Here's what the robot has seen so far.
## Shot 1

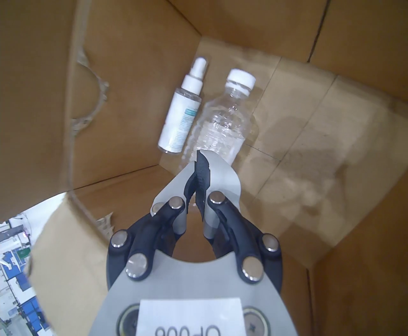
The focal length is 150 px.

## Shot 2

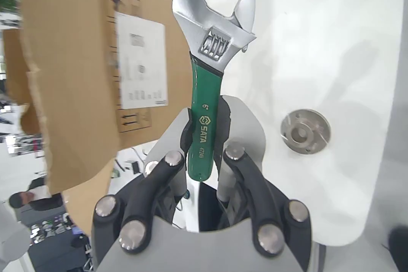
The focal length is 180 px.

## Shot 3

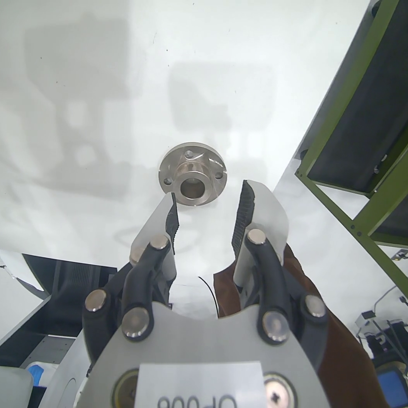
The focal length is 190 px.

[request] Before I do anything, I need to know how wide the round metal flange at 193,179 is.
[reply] Roughly 2.1 in.
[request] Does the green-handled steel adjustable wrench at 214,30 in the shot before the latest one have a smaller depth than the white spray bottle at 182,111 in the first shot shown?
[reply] Yes.
